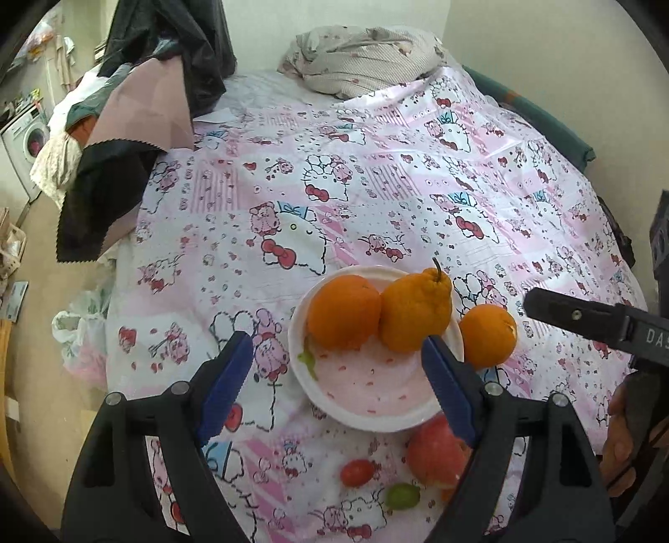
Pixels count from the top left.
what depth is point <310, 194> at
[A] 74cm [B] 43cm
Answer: B
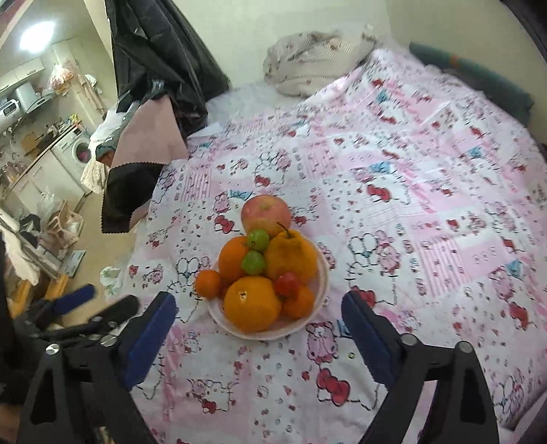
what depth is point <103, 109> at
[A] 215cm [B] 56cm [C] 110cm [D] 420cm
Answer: A
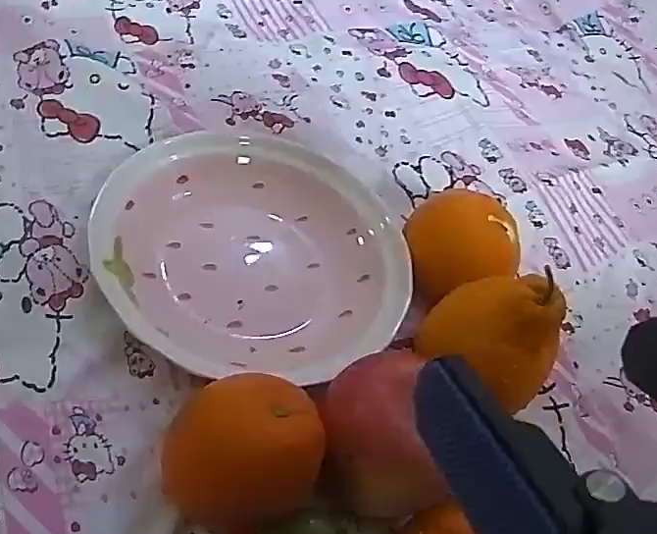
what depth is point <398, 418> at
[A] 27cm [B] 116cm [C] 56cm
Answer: A
